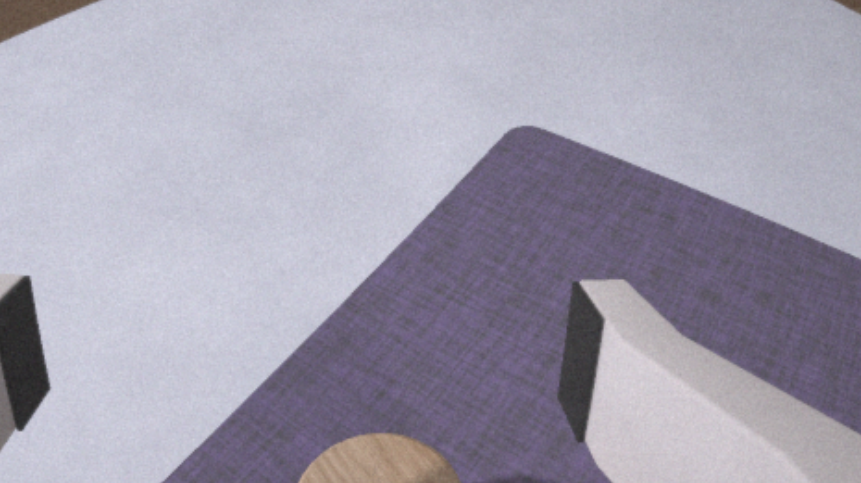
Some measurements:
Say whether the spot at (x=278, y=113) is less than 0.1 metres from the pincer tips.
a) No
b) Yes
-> a)
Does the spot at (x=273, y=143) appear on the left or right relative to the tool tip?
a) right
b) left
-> b)
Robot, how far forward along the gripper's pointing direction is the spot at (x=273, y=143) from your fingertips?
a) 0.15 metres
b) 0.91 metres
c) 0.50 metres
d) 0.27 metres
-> d)
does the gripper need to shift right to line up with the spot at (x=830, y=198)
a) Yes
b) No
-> a)
